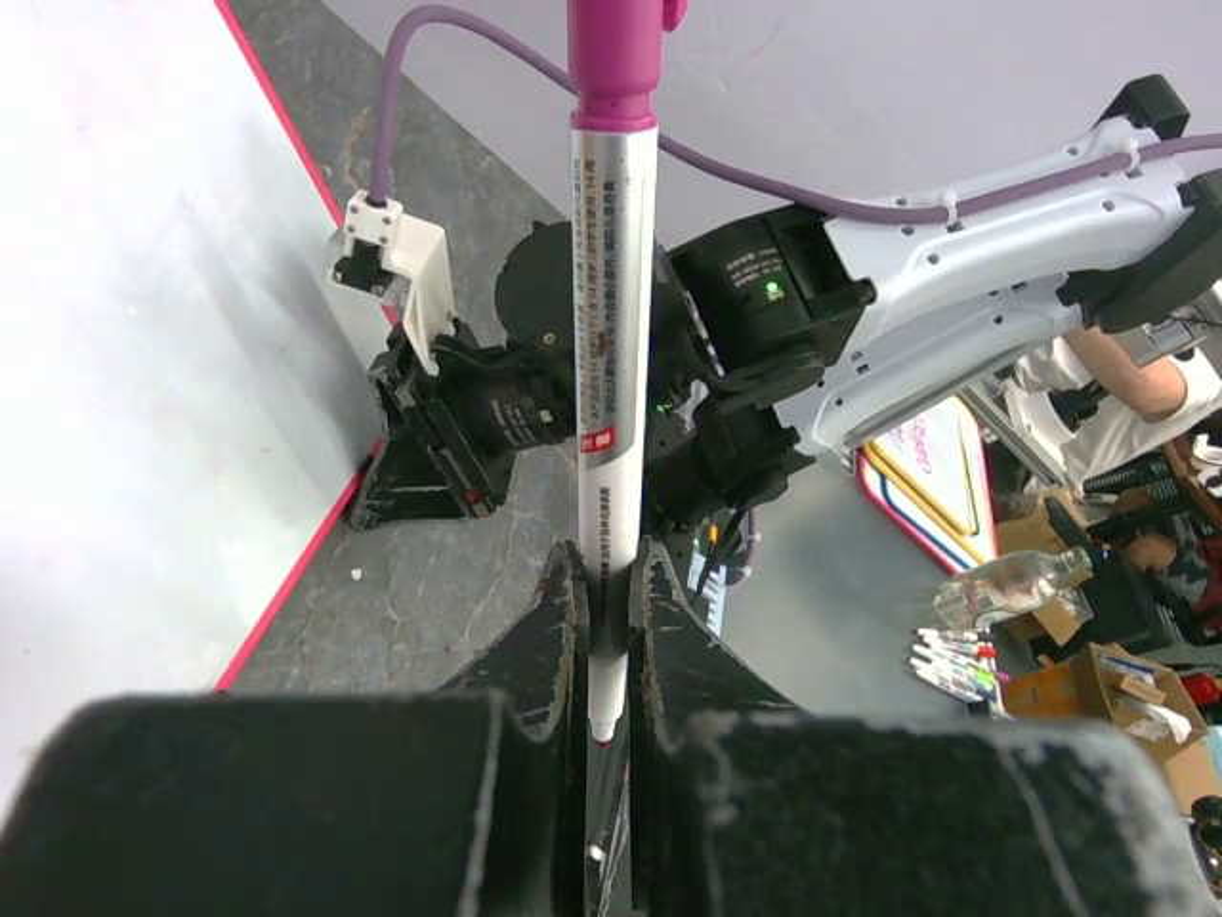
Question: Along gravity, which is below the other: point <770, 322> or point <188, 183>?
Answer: Of point <770, 322> and point <188, 183>, point <188, 183> is lower.

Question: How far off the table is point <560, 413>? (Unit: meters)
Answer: Relative to the table, the height of point <560, 413> is 0.157 m.

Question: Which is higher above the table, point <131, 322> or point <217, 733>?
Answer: The one that's higher is point <217, 733>.

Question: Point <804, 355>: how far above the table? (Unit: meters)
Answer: Point <804, 355> is 0.259 m above the table.

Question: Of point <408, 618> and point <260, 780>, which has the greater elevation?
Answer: Of point <408, 618> and point <260, 780>, point <260, 780> is higher.

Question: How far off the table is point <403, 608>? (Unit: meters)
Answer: Measured up from the table, point <403, 608> is at 0.000 m.

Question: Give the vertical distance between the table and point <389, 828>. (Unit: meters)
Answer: Point <389, 828> is 0.364 m above the table.

